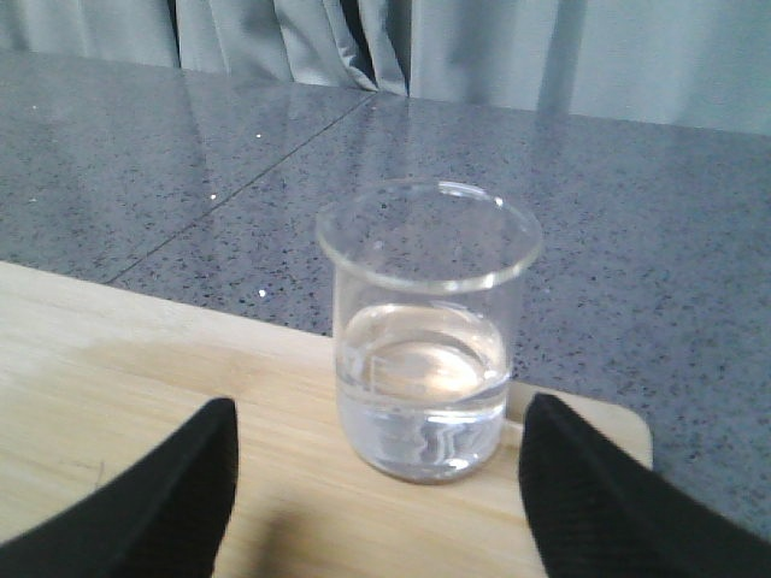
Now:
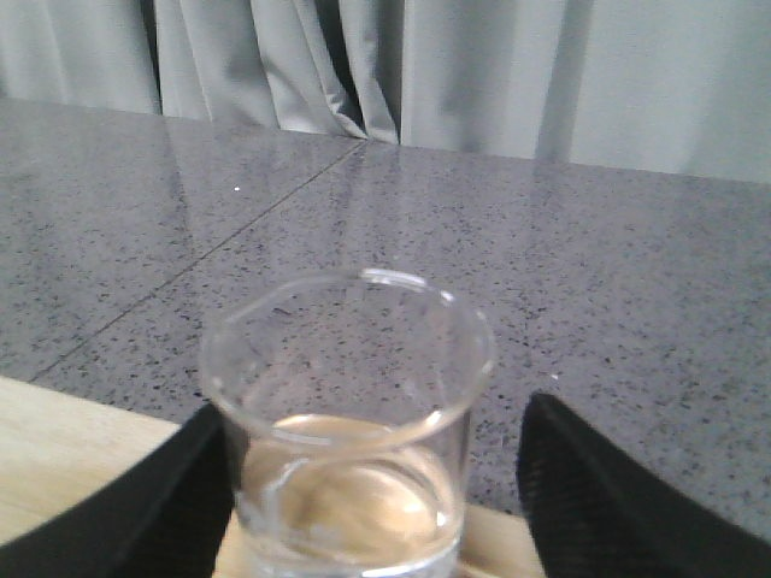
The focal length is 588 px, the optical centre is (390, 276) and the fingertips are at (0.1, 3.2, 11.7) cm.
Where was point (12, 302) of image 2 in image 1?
[70, 229]
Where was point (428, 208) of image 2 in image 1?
[436, 154]
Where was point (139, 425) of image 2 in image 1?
[202, 315]
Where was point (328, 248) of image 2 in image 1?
[345, 188]
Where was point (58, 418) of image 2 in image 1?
[133, 309]
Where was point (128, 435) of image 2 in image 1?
[194, 321]
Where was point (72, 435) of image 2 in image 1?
[149, 321]
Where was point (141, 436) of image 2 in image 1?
[205, 322]
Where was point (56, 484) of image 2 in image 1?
[143, 355]
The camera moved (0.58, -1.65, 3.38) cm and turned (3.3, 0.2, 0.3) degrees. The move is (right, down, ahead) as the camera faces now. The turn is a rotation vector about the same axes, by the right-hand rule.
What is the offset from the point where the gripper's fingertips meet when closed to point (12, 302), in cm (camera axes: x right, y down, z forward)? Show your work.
Same point in image 1: (70, 229)
Lens distortion: small
With the camera's turn undone = (70, 229) rotated by (-3.3, -0.2, -0.3) degrees = (68, 265)
Disparity in x = 68 - 12 = 56 px
Pixels from centre = 68 - 390 = -322 px
Depth = (focal length * move right - pixels from centre * move ahead) / disparity = (588 * 0.58 - (-322) * 3.38) / 56 = (341.04 - (-1088.36)) / 56 = 1429.4 / 56 = 25.5 cm
Right of the camera ~ -16.2 cm
Down from the camera ~ 1.1 cm
From the fingertips = (right, down, depth) - fingertips = (-16.2, 1.1, 25.5) - (0.1, 3.2, 11.7) = (-16.3, -2.1, 13.8) cm
Would the fingertips close on that exact spot? no
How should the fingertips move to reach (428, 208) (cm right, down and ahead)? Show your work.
Same point in image 1: (436, 154)
Lens distortion: small
With the camera's turn undone = (436, 154) rotated by (-3.3, -0.2, -0.3) degrees = (433, 189)
Disparity in y = 189 - 208 = -19 px
Pixels from centre = 189 - 276 = -87 px
Depth = (focal length * move down - pixels from centre * move ahead) / disparity = (588 * (-1.65) - (-87) * 3.38) / (-19) = (-970.2 - (-294.06)) / (-19) = -676.14 / (-19) = 35.6 cm
Right of the camera = (x - centre x) * depth / focal length = (428 - 390) * 35.6 / 588 = 2.3 cm
Down from the camera = (y - centre y) * depth / focal length = (208 - 276) * 35.6 / 588 = -4.1 cm
From the fingertips = (right, down, depth) - fingertips = (2.3, -4.1, 35.6) - (0.1, 3.2, 11.7) = (2.2, -7.3, 23.9) cm
Would the fingertips close on that exact spot? no
